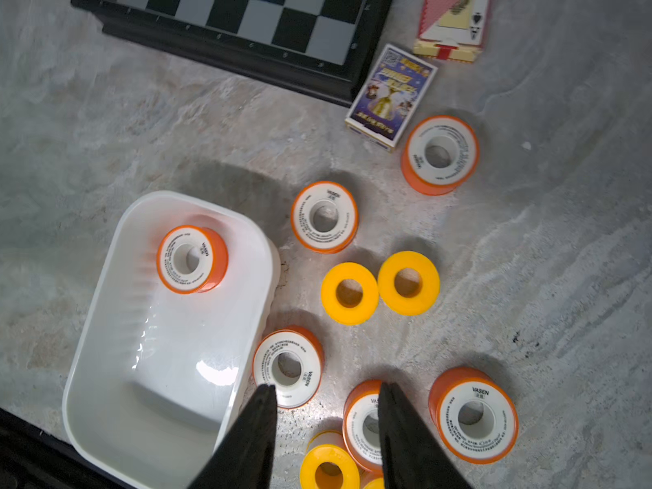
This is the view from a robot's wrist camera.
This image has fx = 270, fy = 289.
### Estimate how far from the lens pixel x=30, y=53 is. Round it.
14 inches

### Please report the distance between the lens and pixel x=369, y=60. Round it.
12 inches

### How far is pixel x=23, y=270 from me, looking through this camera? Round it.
13 inches

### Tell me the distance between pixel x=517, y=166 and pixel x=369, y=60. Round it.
7 inches

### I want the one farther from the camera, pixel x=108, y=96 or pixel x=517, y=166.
pixel x=108, y=96

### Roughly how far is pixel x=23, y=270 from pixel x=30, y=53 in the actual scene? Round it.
10 inches

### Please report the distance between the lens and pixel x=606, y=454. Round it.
10 inches

